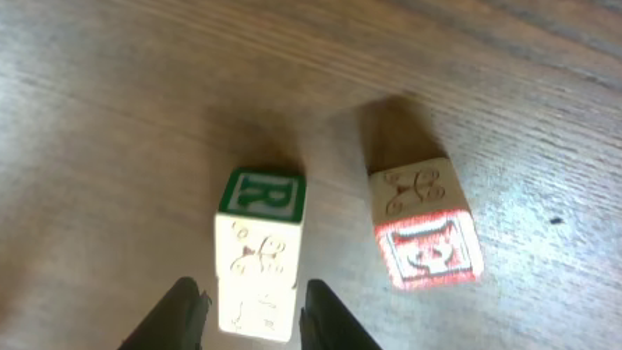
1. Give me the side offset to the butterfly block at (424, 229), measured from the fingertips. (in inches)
Right by 2.2 in.
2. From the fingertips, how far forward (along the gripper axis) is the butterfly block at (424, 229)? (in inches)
1.8 in.
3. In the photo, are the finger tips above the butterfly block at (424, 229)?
No.
